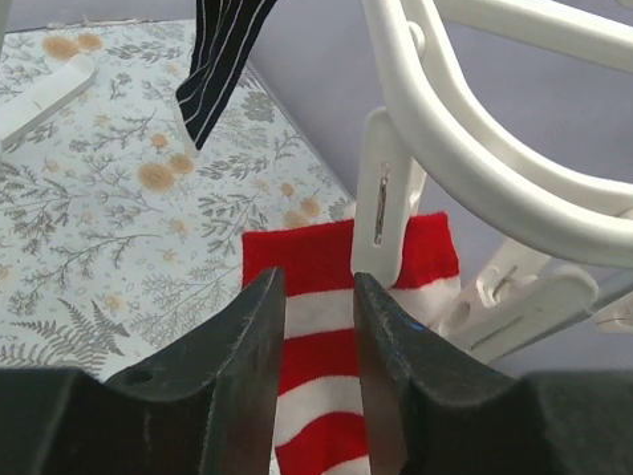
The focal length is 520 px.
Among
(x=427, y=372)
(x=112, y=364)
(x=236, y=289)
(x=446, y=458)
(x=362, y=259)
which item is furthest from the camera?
(x=236, y=289)

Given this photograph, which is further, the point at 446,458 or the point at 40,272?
the point at 40,272

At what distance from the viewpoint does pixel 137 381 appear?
7.3cm

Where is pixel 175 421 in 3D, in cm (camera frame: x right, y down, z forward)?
(-1.3, 1.6, 4.7)

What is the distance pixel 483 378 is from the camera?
0.07 metres

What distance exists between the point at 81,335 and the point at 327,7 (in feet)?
1.71

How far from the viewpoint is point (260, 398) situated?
0.325 ft

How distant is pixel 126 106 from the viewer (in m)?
0.62

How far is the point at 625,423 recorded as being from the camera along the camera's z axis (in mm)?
32

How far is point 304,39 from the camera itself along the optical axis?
74.8 cm

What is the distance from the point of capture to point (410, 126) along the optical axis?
123mm

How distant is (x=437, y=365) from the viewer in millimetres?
81

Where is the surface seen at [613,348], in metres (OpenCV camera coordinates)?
(0.355, 0.132, 0.616)

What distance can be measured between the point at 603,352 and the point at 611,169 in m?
0.23

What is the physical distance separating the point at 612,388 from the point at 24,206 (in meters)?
0.55

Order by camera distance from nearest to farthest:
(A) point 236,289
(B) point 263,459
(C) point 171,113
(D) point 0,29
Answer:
(B) point 263,459
(D) point 0,29
(A) point 236,289
(C) point 171,113

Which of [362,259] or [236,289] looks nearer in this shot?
[362,259]

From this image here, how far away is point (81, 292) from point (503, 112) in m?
0.49

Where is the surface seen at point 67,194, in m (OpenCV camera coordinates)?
(-0.253, -0.044, 0.526)

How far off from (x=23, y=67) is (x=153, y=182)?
194 mm

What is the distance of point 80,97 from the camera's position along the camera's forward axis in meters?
0.59

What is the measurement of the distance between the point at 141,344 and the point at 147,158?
22.2cm

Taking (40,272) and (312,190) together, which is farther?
(312,190)
